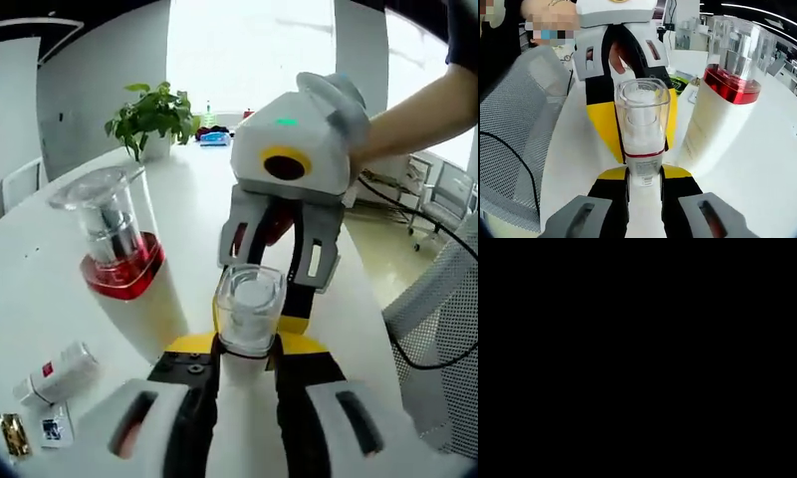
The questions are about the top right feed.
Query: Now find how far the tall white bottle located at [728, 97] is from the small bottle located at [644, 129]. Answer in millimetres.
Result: ~53 millimetres
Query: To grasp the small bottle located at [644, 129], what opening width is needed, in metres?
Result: Roughly 0.028 metres.
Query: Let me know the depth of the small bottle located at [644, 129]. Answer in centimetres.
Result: About 6.9 centimetres from the camera.
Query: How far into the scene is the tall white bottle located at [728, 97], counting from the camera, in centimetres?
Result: It's about 6.2 centimetres away.
